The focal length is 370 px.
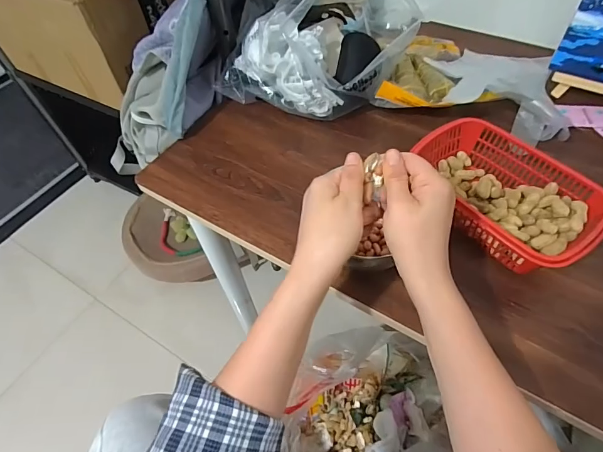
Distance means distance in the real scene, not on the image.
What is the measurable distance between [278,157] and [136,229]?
788mm

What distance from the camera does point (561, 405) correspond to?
0.34 meters

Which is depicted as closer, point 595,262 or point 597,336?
point 597,336

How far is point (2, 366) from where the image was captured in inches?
42.34

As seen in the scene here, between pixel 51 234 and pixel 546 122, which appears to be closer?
pixel 546 122

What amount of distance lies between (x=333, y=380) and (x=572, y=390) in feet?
1.04

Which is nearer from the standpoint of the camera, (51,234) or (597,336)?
(597,336)

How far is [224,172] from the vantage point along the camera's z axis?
521 millimetres

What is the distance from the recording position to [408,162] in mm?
323

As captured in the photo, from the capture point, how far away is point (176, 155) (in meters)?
0.54

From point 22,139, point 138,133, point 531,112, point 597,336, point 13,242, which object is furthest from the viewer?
point 22,139

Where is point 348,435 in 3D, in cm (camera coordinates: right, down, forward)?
(9.1, 39.8, 72.3)

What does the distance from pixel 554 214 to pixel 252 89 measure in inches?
17.06

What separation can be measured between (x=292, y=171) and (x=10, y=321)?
1144 mm

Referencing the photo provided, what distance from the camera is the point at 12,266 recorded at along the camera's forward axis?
1.27m

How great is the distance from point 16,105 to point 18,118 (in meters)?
0.07

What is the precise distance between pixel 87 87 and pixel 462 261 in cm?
98.5

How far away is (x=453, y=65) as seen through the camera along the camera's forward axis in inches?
23.49

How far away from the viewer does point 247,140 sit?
0.56 m

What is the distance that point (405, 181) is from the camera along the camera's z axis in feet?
1.05

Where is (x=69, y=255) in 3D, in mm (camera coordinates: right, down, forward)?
(-777, 96, 1272)

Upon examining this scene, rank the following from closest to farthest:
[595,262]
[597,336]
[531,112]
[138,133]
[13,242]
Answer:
[597,336]
[595,262]
[531,112]
[138,133]
[13,242]

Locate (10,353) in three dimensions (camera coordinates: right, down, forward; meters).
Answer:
(-0.836, 0.365, 1.099)
